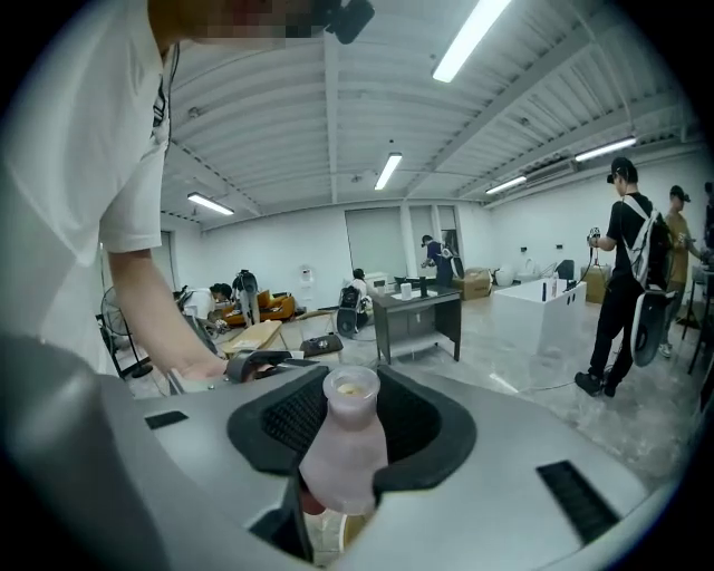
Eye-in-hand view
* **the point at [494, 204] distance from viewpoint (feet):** 14
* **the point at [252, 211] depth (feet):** 12
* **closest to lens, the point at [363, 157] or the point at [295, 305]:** point at [363, 157]
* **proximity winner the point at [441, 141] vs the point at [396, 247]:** point at [441, 141]
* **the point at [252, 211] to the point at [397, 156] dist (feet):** 11
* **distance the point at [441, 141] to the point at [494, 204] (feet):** 12
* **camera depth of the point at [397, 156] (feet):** 7
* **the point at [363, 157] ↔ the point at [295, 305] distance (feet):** 12
